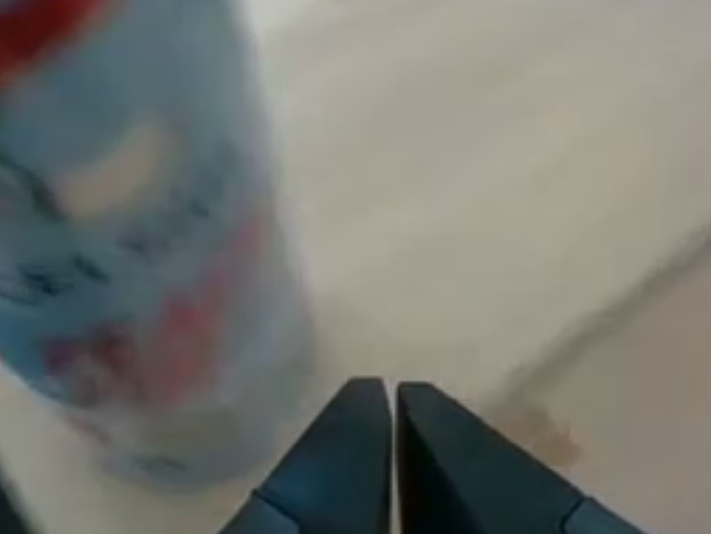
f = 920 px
Comparing pixel 503,275 and pixel 692,363, the smaller distance from the camera belongs to pixel 503,275.
As the crow flies, pixel 503,275 to pixel 407,241 is 24 mm.
The z-distance from the camera to pixel 393,241 is 220 mm.
